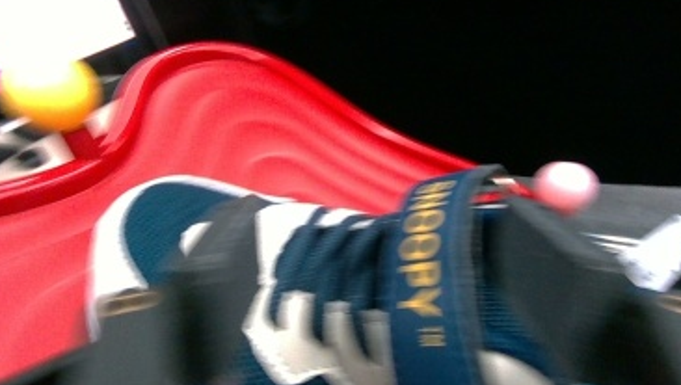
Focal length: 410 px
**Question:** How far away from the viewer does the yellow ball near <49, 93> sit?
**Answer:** 16.3 centimetres.

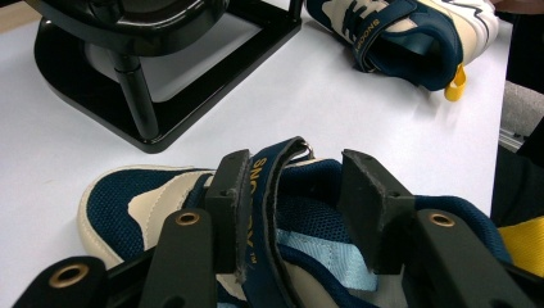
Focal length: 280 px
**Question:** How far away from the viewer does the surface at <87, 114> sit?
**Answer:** 24.4 centimetres.

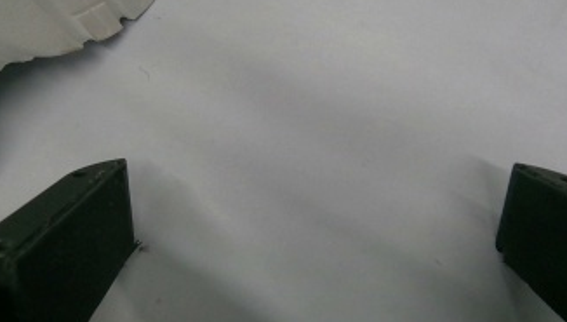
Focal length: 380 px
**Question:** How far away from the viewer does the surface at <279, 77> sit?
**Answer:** 12.9 centimetres.

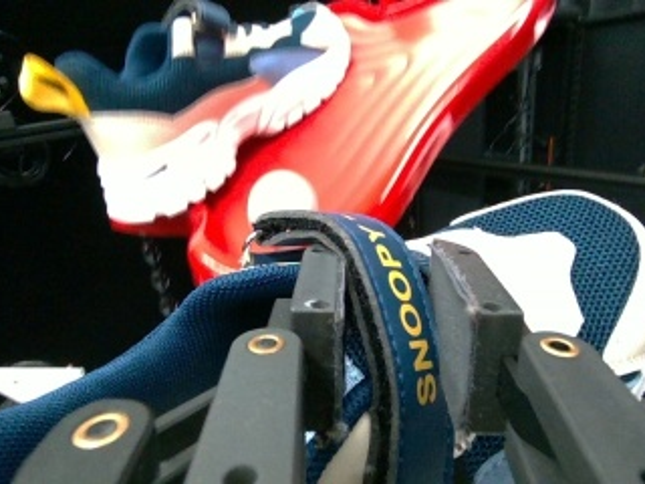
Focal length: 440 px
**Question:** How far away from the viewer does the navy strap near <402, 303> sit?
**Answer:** 9.9 centimetres.

